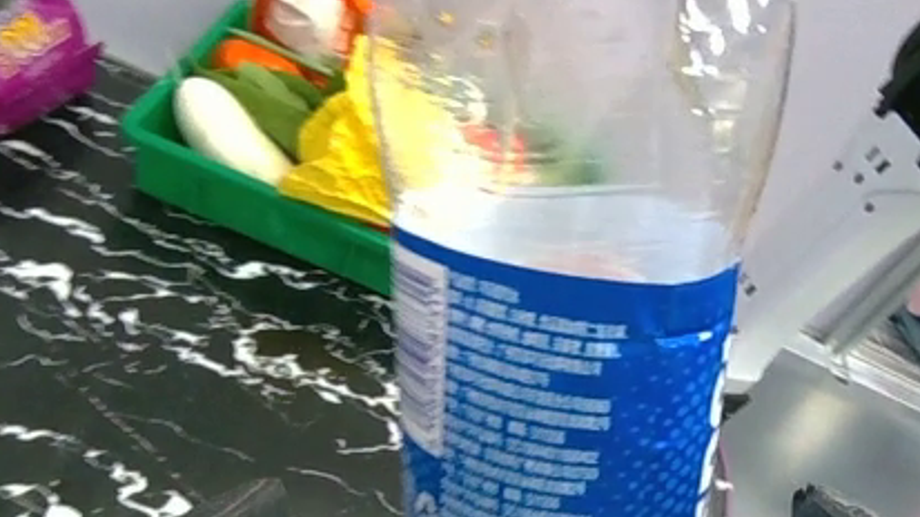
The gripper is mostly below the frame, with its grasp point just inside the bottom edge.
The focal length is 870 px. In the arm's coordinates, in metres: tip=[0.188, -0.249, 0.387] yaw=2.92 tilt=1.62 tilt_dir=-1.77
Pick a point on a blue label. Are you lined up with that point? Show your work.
Blue label: at (558, 393)
Where the gripper would land if it went straight down: (533, 504)
Error right in the image ≈ -0.007 m (as if seen from straight overhead; perspective puts the point's pixel right of the landing spot)
Error up in the image ≈ 0.000 m
Image right, in the arm's axes = (cos(yaw), sin(yaw)) = (cos(2.92), sin(2.92)) = (-0.976, 0.220)
Image up, in the arm's axes = (-sin(yaw), cos(yaw)) = (-0.220, -0.976)
Move = error right × image right + error up × image up = -0.007 × (-0.976, 0.220) + 0.000 × (-0.220, -0.976) = (0.007, -0.002) m
Target = tip + move = (0.188, -0.249) + (0.007, -0.002) = (0.195, -0.251) m
Length of the move = √(0.007² + (-0.002)²) = 0.007 m
Lined up (within 0.02 m)? 0.007 < 0.02, so yes
